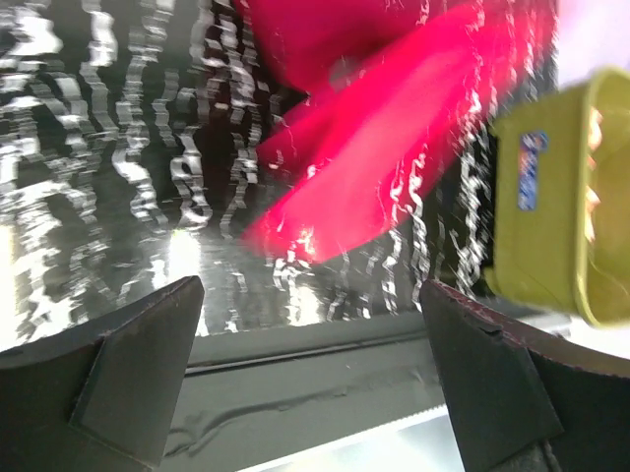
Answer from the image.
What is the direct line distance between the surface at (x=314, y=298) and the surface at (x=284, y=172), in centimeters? Straight line: 16.5 centimeters.
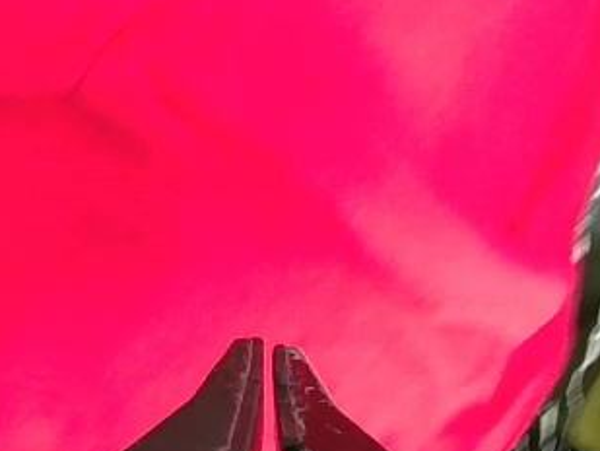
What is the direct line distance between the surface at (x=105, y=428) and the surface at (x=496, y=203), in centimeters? Straight line: 14.5 centimeters.
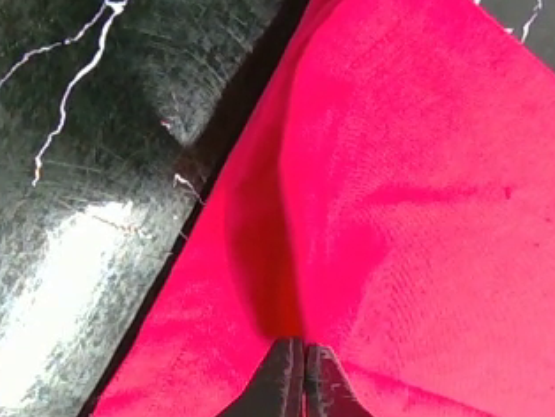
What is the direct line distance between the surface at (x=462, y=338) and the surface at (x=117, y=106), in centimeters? Straight line: 14.4 centimeters.
